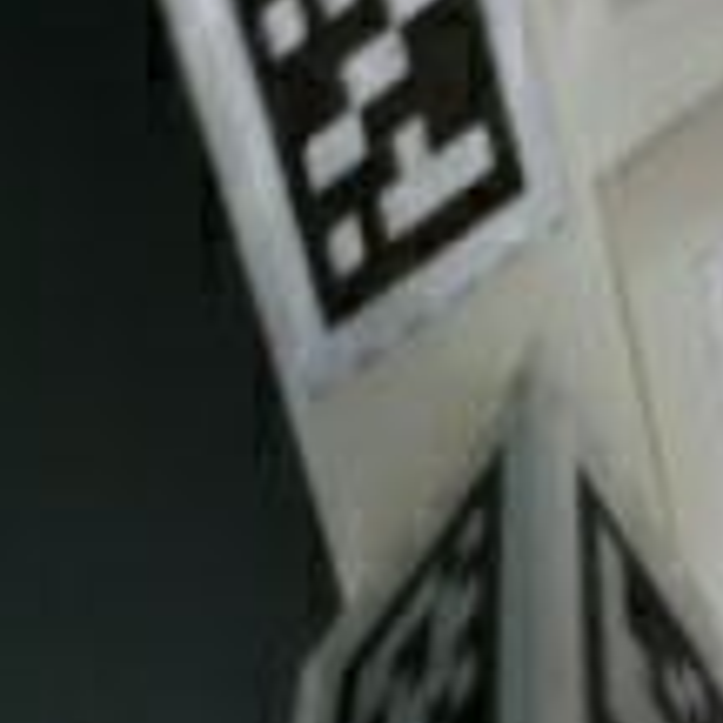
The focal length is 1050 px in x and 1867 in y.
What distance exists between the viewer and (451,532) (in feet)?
0.29

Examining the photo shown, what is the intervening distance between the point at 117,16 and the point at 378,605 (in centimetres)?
11.0

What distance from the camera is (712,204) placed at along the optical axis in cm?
9.7

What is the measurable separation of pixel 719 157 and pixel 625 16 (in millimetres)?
12

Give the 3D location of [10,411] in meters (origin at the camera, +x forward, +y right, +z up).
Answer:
(0.201, -0.063, -0.005)

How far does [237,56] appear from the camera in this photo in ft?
0.31

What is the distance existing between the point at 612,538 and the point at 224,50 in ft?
0.13

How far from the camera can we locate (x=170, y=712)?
21.4cm

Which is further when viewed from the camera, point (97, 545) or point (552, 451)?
point (97, 545)

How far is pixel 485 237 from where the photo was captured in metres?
0.10

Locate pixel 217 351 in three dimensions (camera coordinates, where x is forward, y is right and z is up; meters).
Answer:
(0.196, -0.026, 0.001)

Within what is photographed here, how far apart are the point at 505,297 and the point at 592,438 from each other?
0.041ft

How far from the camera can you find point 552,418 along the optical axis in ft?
0.28

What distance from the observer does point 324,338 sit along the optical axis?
0.10 m

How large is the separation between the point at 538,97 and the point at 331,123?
0.02 meters

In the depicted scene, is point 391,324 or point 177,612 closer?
point 391,324

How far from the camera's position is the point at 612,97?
3.99 inches

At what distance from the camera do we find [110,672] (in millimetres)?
212

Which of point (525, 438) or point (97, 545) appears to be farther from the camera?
point (97, 545)

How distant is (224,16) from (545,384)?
33 millimetres

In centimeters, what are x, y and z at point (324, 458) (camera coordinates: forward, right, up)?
(10.2, -0.3, -0.5)
